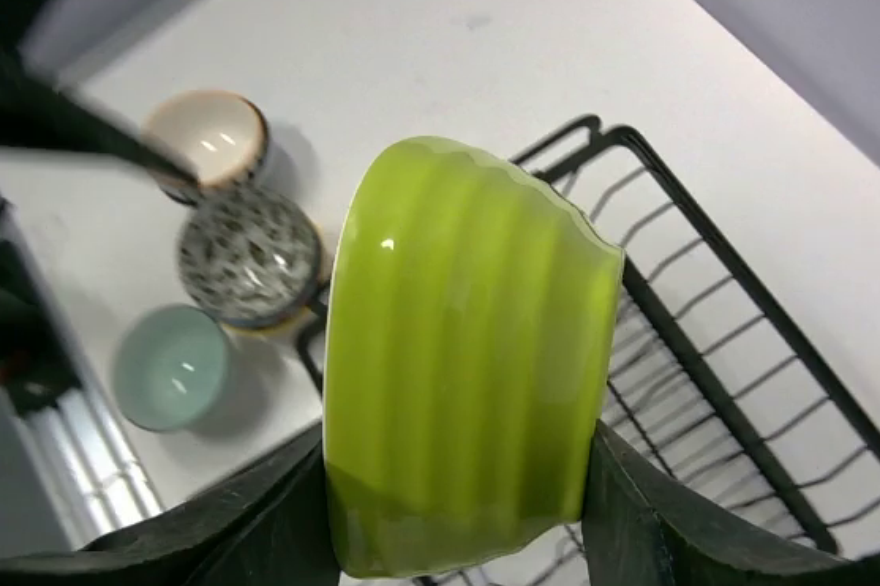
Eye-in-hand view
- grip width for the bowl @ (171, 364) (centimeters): 11
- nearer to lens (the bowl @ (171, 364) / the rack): rack
